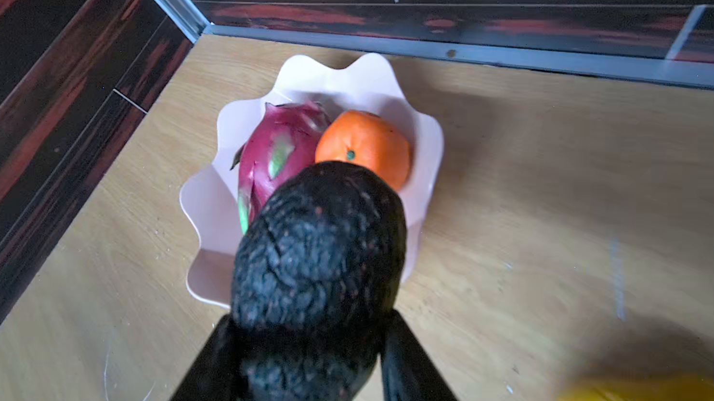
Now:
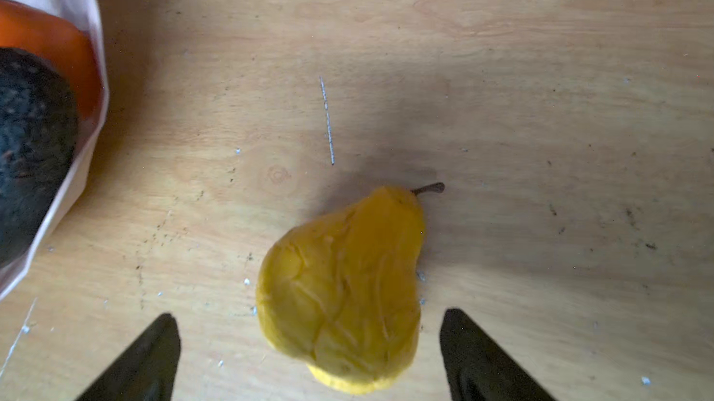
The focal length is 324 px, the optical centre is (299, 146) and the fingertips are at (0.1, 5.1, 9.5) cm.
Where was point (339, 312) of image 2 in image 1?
out of view
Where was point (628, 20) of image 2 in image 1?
out of view
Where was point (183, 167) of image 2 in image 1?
[452, 260]
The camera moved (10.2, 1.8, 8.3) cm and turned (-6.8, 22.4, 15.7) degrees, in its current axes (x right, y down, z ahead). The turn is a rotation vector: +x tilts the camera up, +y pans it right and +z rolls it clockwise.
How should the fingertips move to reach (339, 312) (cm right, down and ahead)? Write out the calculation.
Match in image 1: out of view, so can't triangulate
Depth by eye ≈ 10.9 cm
Right of the camera ≈ 1.3 cm
Down from the camera ≈ 5.2 cm
Offset = (right, down, depth) - fingertips = (1.3, 5.2, 10.9) - (0.1, 5.1, 9.5) = (1.2, 0.1, 1.4) cm
Would closing now pinch that exact spot? maybe
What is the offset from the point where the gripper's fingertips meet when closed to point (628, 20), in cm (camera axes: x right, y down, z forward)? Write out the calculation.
Match in image 1: out of view, so can't triangulate
Depth by eye ≈ 17.3 cm
Right of the camera ≈ 17.6 cm
Down from the camera ≈ -6.3 cm
Offset = (right, down, depth) - fingertips = (17.6, -6.3, 17.3) - (0.1, 5.1, 9.5) = (17.5, -11.4, 7.8) cm
Would closing now pinch that exact spot? no
